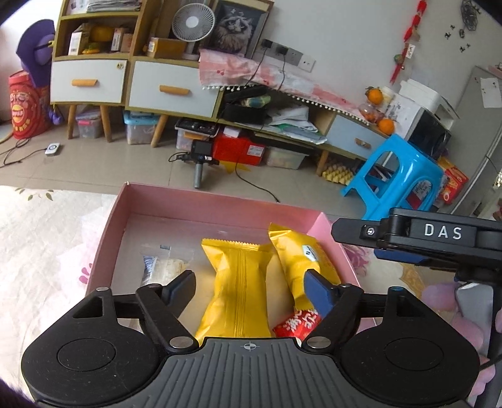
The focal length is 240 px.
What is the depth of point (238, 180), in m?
0.979
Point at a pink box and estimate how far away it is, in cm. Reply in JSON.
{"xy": [149, 217], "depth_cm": 25.5}
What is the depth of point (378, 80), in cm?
110.4
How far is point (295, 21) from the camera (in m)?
0.856
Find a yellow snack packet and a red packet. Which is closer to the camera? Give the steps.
Yellow snack packet: pixel (300, 252), depth ≈ 23.5 cm
Red packet: pixel (300, 324), depth ≈ 18.3 cm
Comparison: 18.3 < 23.5
Closer: red packet
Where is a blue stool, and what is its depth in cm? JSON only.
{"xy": [415, 169], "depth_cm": 81.8}
